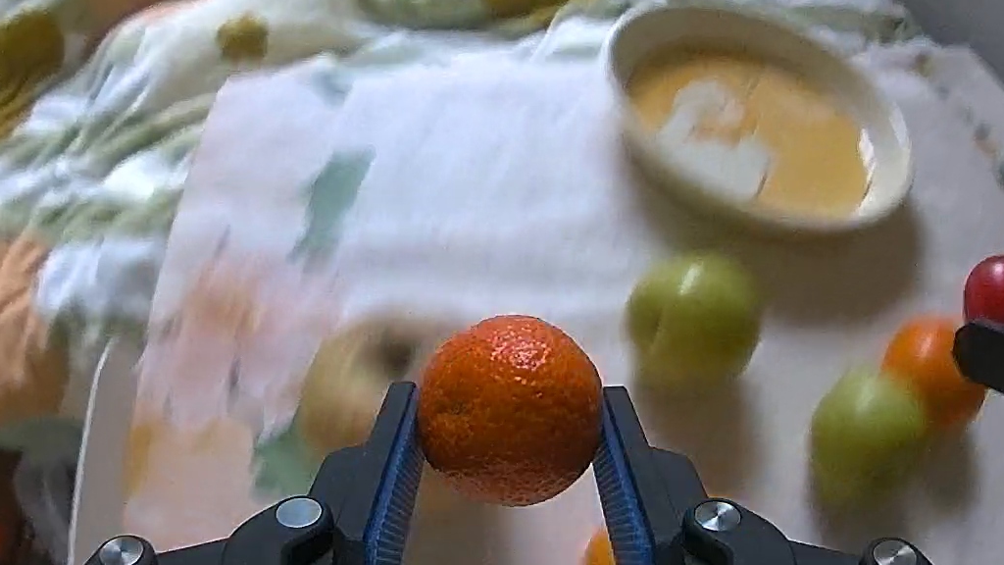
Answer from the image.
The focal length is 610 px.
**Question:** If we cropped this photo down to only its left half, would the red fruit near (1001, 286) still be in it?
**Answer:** no

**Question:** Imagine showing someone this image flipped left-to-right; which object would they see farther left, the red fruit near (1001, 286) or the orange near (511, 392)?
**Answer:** the red fruit

